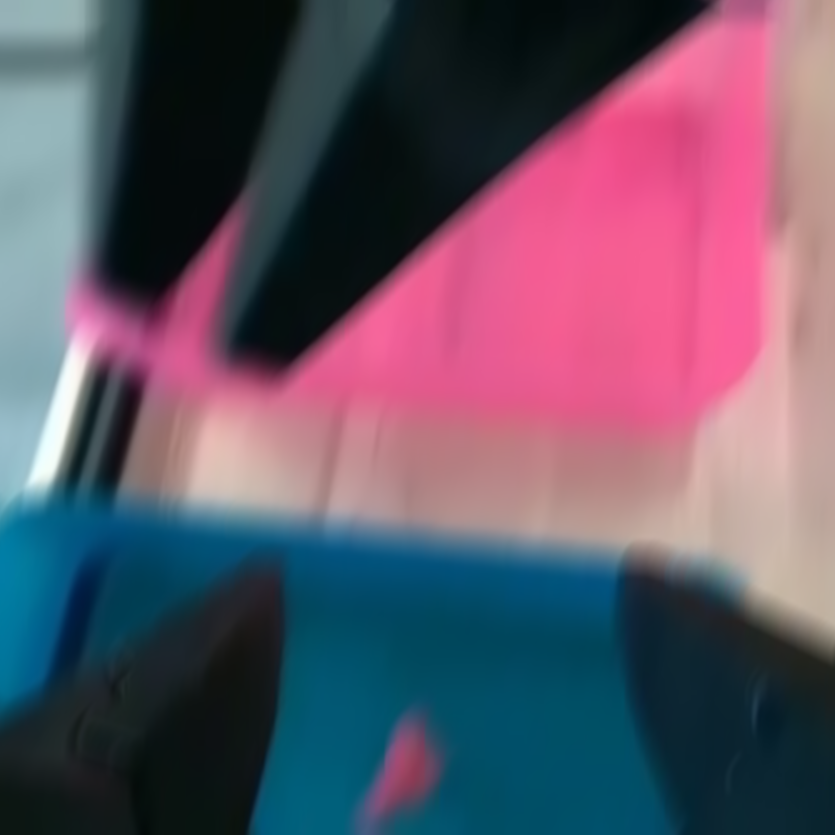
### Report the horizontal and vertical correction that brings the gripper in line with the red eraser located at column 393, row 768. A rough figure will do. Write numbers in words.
left zero inches and down six inches

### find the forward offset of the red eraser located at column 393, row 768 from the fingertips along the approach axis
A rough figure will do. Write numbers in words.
six inches

